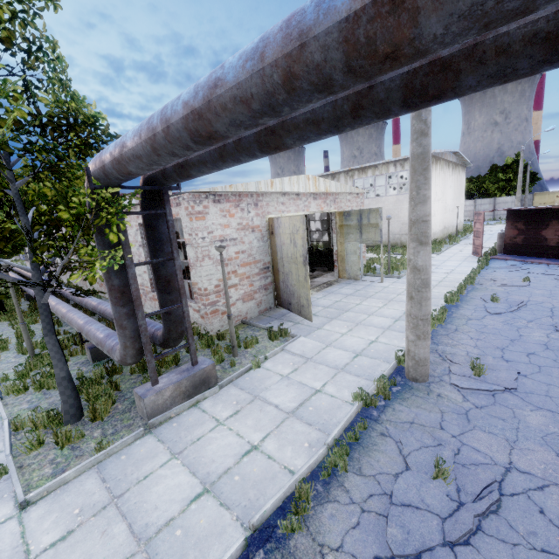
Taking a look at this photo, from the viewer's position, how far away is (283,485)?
4.24m

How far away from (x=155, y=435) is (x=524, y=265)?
19.8 m

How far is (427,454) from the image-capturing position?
14.6 feet

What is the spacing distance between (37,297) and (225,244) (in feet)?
18.8

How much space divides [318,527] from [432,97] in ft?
16.4

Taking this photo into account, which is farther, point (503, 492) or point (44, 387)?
point (44, 387)

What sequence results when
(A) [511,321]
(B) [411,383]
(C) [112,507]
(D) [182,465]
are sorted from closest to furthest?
(C) [112,507] < (D) [182,465] < (B) [411,383] < (A) [511,321]

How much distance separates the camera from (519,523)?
11.3ft

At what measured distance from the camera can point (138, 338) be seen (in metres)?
6.25

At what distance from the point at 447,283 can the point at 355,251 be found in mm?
4718

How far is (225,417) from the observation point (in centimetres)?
585

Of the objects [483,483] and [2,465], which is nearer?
[483,483]

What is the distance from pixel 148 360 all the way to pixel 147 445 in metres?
1.61

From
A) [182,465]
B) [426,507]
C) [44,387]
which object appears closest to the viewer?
[426,507]

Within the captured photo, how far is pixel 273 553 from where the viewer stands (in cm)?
332

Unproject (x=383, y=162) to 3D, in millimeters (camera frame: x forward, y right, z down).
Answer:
(26031, 9721, -10860)

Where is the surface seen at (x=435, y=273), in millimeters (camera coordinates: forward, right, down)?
(15883, 8860, -323)

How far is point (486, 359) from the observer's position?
6.98 meters

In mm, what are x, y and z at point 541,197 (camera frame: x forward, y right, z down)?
(49281, 46278, -14399)

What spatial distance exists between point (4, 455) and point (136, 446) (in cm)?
260

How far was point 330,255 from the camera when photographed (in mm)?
18938

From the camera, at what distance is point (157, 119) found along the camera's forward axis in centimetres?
320

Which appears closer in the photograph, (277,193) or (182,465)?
(182,465)
